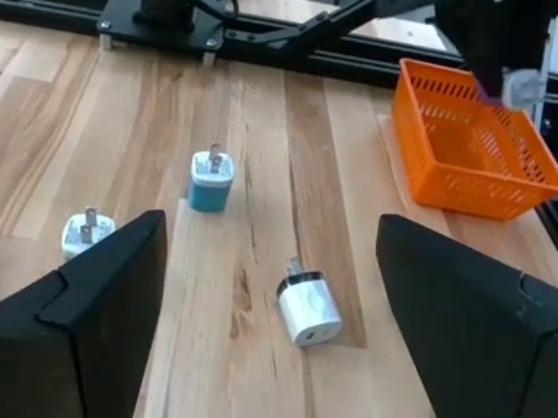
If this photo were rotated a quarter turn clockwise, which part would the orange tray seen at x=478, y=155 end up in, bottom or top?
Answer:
bottom
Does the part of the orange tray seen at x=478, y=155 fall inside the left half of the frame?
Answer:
no
